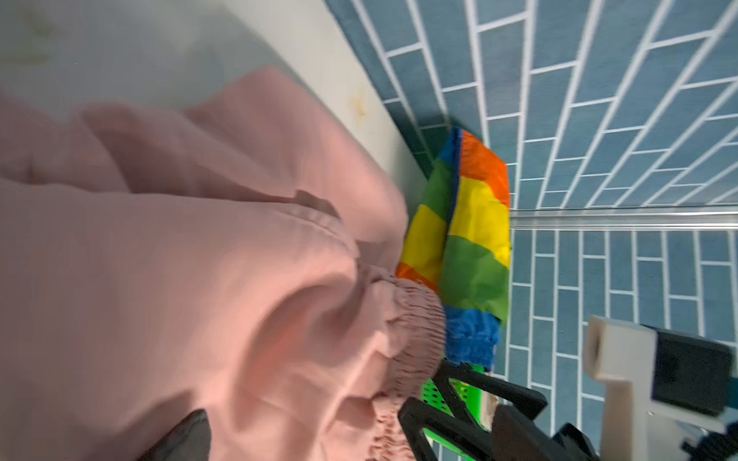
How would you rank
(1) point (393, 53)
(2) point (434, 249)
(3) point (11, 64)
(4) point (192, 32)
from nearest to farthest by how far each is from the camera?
1. (3) point (11, 64)
2. (4) point (192, 32)
3. (1) point (393, 53)
4. (2) point (434, 249)

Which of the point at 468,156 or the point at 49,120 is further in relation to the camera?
the point at 468,156

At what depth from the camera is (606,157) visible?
413 mm

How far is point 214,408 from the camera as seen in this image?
0.352 feet

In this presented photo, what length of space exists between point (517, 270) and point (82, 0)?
0.726m

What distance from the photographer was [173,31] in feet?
0.383

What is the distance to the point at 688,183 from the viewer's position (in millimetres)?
462

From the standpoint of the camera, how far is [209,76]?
0.130 m

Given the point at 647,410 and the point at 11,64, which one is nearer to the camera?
the point at 11,64

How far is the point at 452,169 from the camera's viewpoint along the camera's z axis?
34.6 centimetres

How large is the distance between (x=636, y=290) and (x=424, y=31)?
622mm

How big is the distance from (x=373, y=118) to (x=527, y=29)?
13.8 centimetres

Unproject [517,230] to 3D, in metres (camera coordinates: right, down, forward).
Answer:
(0.335, 0.004, 0.678)

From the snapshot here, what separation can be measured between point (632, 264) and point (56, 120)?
0.790 metres

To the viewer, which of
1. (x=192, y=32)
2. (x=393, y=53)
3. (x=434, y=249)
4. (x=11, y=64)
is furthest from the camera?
(x=434, y=249)

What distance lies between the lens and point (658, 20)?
235mm

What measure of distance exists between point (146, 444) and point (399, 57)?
304 millimetres

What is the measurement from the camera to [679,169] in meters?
0.425

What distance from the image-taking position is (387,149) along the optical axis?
12.85 inches

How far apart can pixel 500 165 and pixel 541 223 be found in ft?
1.145

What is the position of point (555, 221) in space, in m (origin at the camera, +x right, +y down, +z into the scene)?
(0.389, -0.015, 0.633)

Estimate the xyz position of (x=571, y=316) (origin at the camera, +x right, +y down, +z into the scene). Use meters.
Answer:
(0.410, 0.166, 0.605)
